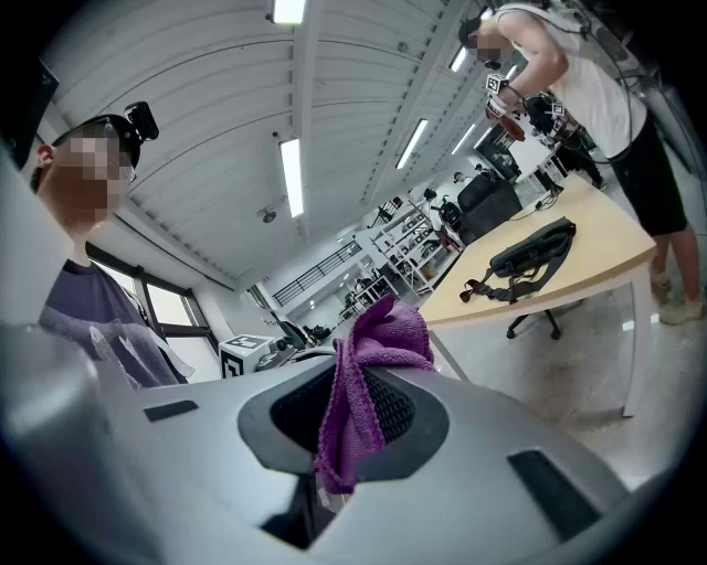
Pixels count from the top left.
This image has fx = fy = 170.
### For this image, determine the depth of the crumpled purple terry cloth located at (383, 332).
roughly 0.4 ft

### Distance of the crumpled purple terry cloth located at (383, 332) relative to the point at (355, 139)?
roughly 10.2 ft

### I'd like the distance from the camera to the point at (394, 283).
roughly 15.4 ft

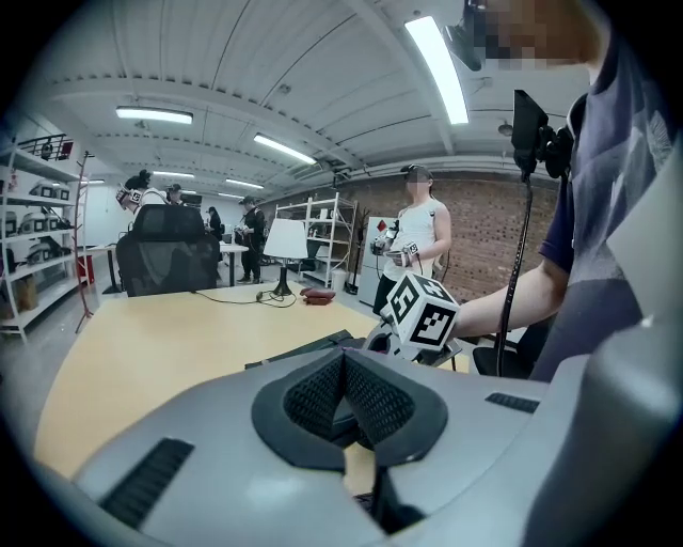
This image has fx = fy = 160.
### For this image, determine the depth of the point at (203, 356).
roughly 0.9 ft

### Distance of the point at (329, 239) relative to the point at (361, 198)?
roughly 3.9 ft

### I'd like the distance from the camera to the point at (361, 198).
roughly 11.2 ft

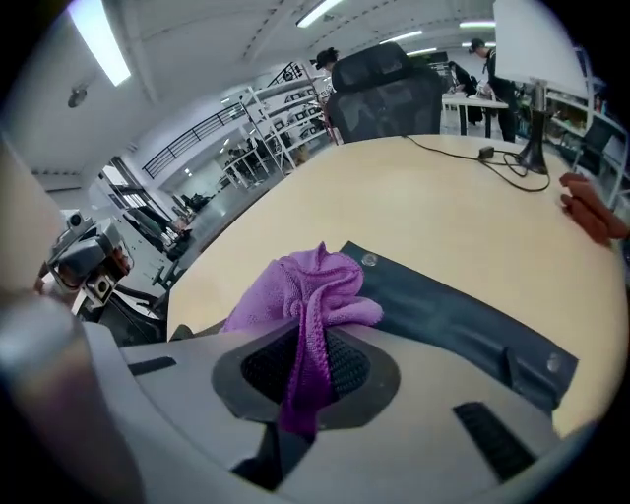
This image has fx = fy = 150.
### For this image, determine the depth of the cloth located at (309, 290).
roughly 0.4 ft

### Distance of the point at (298, 154) relative to the cloth located at (309, 290)?
roughly 11.4 ft

### I'd like the distance from the camera to the point at (340, 249).
roughly 0.7 ft

